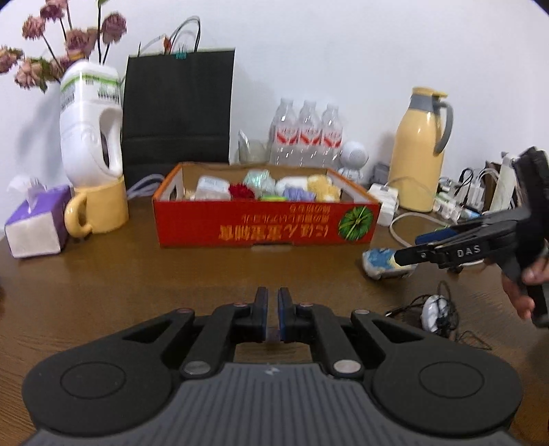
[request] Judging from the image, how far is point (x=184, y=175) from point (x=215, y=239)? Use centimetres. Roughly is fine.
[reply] 23 centimetres
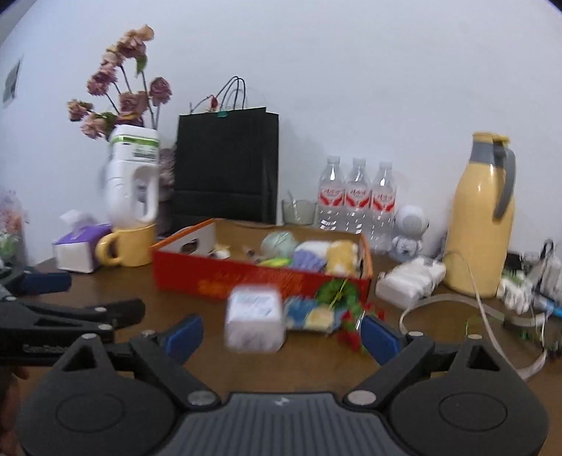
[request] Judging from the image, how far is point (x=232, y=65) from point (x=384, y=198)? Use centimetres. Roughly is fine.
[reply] 54 centimetres
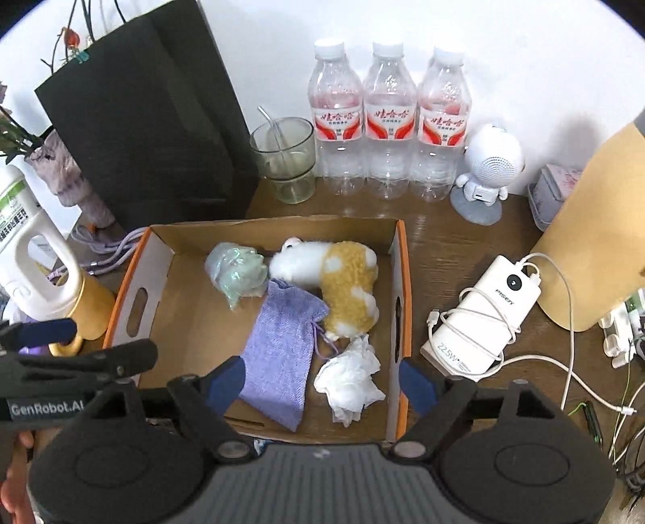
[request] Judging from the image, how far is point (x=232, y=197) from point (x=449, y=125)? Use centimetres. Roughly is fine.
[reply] 29 centimetres
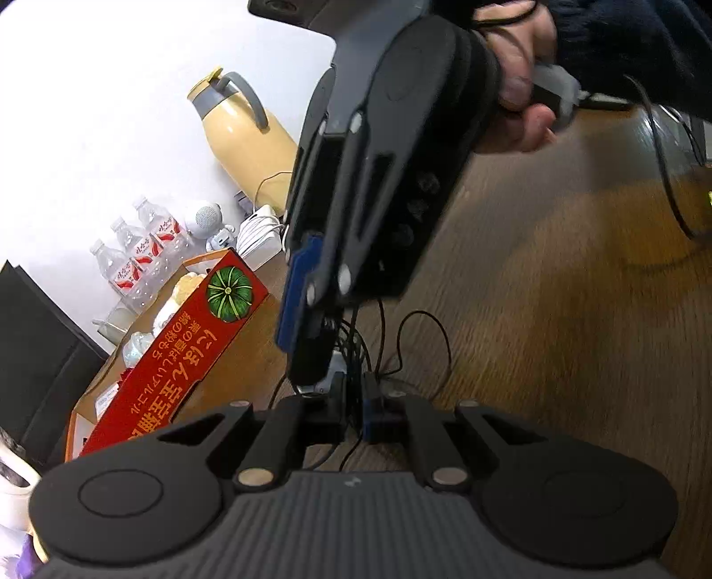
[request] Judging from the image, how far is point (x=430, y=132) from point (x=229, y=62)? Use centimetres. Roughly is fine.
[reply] 90 centimetres
